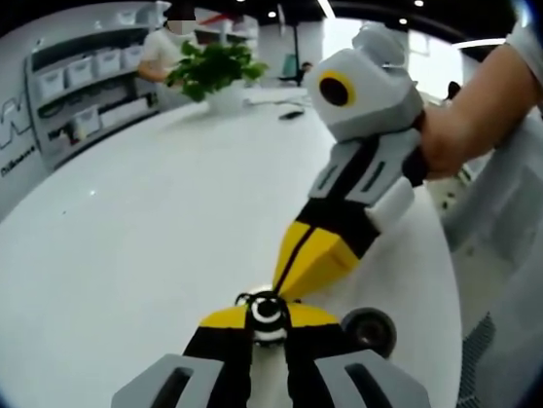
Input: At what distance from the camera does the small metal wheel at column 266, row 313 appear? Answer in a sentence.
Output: Measured from the camera, the small metal wheel at column 266, row 313 is 11.7 cm away.
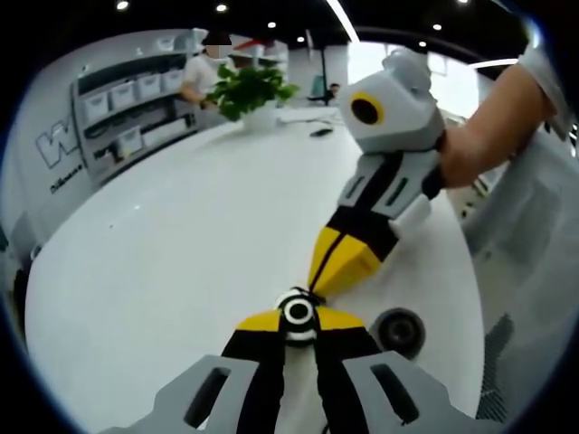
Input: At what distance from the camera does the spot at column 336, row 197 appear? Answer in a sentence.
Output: Measured from the camera, the spot at column 336, row 197 is 26.5 cm away.
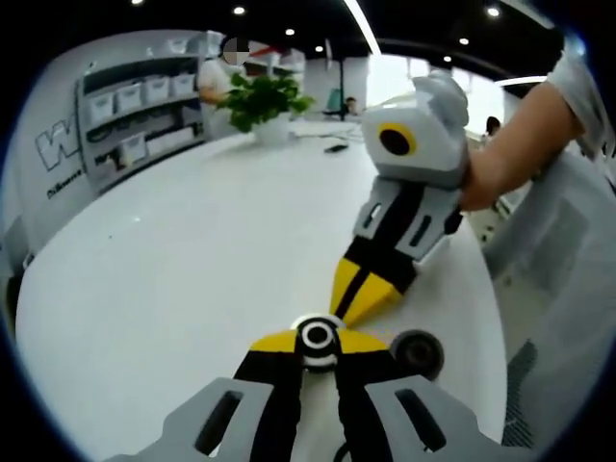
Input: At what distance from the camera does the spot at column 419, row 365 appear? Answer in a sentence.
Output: Measured from the camera, the spot at column 419, row 365 is 9.6 cm away.
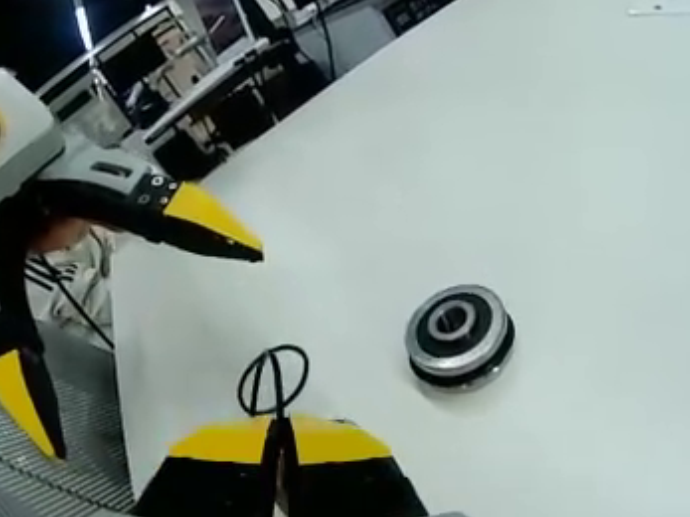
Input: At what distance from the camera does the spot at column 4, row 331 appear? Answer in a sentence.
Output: Measured from the camera, the spot at column 4, row 331 is 13.0 cm away.
